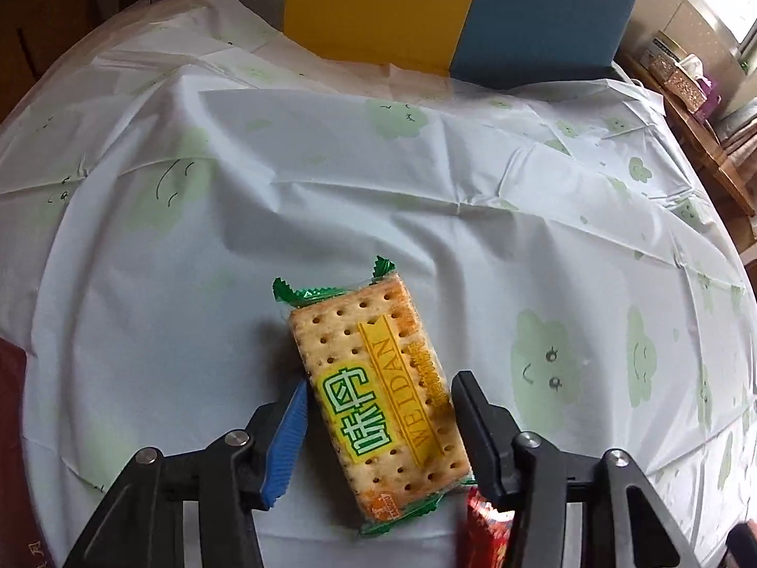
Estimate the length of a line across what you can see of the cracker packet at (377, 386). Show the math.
True span ~ 4.5 cm
Edge pixels: (320, 408), (439, 364)
Span in pixels = sqrt((439 - 320)**2 + (408 - 364)**2) = 127 px
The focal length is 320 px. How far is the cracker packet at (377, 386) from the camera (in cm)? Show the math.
Distance from the camera = focal length * true span / span in pixels = 320 * 4.5 / 127 = 11.3 cm
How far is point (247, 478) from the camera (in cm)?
6.4
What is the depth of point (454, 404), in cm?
10.6
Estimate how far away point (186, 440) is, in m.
0.10
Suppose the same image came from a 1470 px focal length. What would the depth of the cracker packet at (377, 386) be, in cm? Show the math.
Distance from the camera = focal length * true span / span in pixels = 1470 * 4.5 / 127 = 52.1 cm
